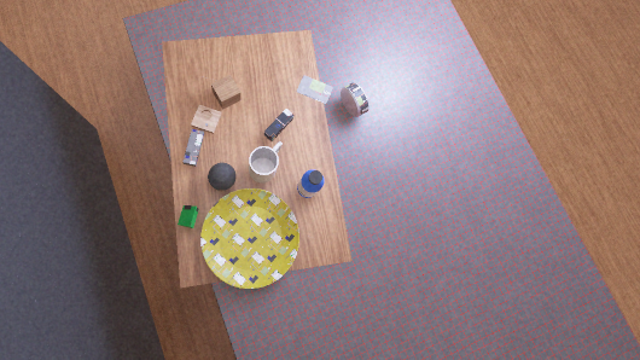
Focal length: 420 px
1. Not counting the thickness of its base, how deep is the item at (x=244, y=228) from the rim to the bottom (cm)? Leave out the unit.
2.1
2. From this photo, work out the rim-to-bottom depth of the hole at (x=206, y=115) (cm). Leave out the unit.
0.8
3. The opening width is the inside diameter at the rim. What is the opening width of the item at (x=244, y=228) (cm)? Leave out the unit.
22.5
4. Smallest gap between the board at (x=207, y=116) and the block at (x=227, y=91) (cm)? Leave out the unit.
1.1
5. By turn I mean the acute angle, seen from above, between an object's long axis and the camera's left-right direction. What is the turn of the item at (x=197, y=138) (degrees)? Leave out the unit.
80
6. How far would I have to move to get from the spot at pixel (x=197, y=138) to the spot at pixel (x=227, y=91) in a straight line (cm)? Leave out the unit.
13.8
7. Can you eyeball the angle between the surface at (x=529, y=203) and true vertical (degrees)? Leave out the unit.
90
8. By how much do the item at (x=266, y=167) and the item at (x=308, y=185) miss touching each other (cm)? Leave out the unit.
6.2
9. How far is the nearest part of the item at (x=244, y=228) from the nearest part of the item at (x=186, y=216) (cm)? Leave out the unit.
2.2
